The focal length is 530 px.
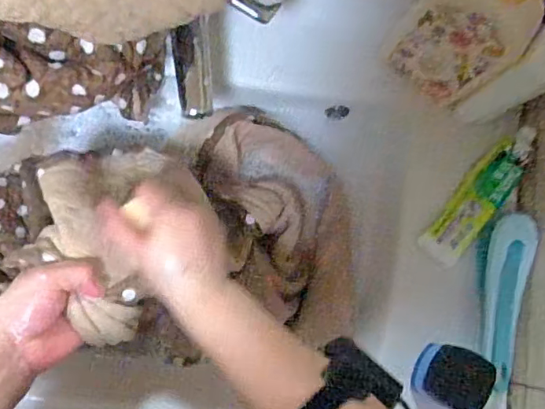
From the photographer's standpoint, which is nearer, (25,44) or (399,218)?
(25,44)

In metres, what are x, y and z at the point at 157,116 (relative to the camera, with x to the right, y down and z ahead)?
(-0.138, -0.101, 0.635)

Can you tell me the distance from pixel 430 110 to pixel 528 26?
144mm

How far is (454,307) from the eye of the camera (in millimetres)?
581

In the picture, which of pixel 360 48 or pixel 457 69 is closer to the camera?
pixel 457 69

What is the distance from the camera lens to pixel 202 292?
1.376ft

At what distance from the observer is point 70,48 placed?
1.311ft

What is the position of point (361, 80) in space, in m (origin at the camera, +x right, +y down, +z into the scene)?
(0.098, -0.137, 0.637)

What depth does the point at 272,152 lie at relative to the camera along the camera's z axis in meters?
0.647

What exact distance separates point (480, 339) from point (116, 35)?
0.463m

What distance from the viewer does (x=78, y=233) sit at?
1.415ft

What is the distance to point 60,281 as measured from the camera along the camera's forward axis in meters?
0.401

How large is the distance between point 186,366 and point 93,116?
306mm

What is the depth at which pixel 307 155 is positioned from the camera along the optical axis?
2.141 feet

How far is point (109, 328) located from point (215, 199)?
0.204 m

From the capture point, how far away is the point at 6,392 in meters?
0.368

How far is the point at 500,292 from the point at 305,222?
0.739 feet

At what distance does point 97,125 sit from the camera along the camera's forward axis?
2.023 ft

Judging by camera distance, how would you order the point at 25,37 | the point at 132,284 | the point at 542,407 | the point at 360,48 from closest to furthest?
the point at 25,37 → the point at 132,284 → the point at 542,407 → the point at 360,48

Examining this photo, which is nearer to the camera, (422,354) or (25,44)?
(25,44)

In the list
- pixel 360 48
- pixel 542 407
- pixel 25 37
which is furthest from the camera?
pixel 360 48

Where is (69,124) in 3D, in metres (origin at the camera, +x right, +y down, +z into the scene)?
(-0.233, -0.088, 0.604)

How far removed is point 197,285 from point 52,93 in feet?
0.597
